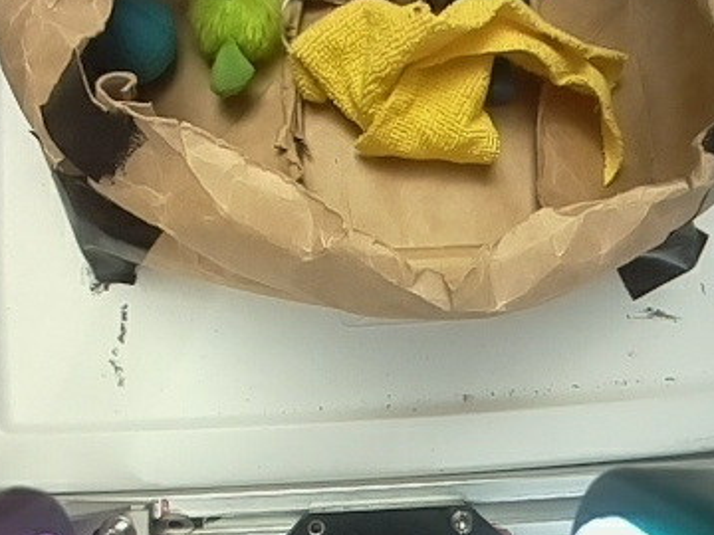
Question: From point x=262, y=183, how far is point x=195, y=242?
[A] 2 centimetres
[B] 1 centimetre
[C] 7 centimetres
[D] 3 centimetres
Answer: D

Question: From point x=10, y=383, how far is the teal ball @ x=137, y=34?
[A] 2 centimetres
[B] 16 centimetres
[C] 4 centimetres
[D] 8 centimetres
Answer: B

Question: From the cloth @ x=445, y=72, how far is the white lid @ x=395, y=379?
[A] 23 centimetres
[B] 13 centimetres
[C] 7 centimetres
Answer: B

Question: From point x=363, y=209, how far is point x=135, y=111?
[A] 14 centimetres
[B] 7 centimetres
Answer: A

